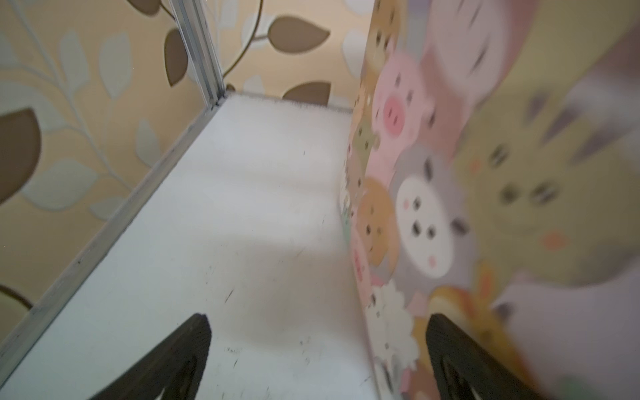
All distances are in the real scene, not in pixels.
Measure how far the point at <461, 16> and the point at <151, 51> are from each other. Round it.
approx. 43 cm

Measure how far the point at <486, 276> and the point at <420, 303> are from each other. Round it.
approx. 5 cm

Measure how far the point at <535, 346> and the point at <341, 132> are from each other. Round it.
approx. 36 cm

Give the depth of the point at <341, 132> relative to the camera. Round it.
approx. 38 cm

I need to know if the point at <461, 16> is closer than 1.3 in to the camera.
no

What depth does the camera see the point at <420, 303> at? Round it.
approx. 11 cm

